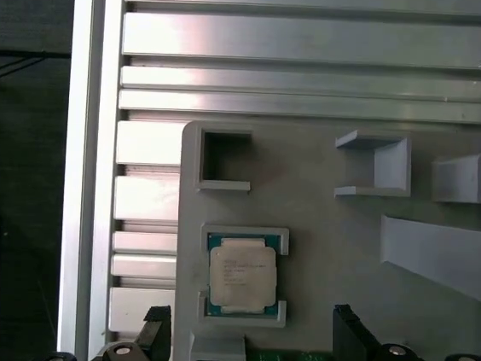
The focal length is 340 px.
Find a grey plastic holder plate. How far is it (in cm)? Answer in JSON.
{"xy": [292, 165], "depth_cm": 23.6}
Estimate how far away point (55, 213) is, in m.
1.090
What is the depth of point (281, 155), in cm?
23.7
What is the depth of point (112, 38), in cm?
24.6
